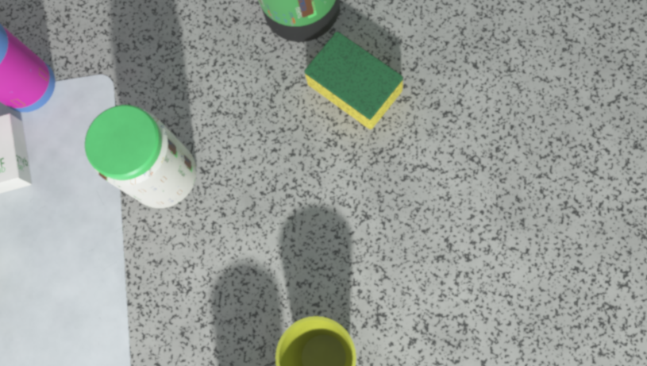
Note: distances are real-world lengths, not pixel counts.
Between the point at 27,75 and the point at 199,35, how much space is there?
0.19 m

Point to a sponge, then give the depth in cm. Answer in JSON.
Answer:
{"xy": [354, 79], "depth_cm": 74.2}

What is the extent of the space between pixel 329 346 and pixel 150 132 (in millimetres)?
275

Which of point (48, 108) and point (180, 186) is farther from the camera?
point (48, 108)

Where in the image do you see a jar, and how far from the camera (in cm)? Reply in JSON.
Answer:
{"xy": [140, 156], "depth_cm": 64.4}

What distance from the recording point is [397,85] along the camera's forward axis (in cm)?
73.7

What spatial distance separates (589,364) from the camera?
2.274ft

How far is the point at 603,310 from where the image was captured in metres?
0.70

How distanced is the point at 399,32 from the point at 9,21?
45.8cm

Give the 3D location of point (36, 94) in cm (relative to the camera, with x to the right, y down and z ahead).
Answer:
(-31.7, -9.7, 78.4)

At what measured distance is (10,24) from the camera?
2.745 feet

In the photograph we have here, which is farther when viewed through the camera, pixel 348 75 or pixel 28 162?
pixel 28 162

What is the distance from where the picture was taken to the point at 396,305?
72.2cm

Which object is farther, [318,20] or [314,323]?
[318,20]

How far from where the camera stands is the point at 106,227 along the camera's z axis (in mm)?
767

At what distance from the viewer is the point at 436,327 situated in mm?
713

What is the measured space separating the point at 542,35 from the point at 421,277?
0.30 metres

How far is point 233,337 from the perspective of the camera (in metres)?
0.73

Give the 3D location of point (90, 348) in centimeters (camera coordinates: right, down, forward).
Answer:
(-24.1, 17.1, 73.7)
